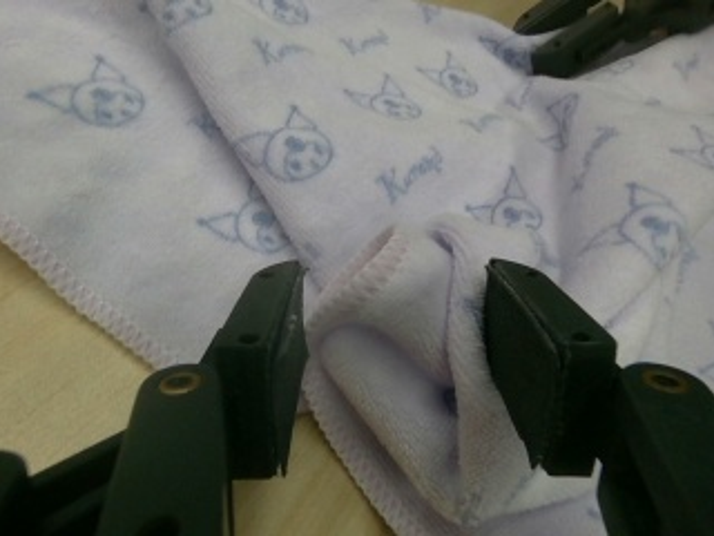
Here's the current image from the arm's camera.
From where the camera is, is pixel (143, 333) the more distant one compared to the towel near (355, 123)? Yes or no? no
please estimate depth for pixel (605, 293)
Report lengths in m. 0.119 m
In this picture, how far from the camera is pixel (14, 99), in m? 0.120 m
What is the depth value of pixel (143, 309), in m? 0.112 m
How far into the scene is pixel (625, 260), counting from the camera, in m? 0.126 m
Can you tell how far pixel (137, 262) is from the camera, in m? 0.117 m
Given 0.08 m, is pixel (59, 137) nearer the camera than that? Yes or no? no
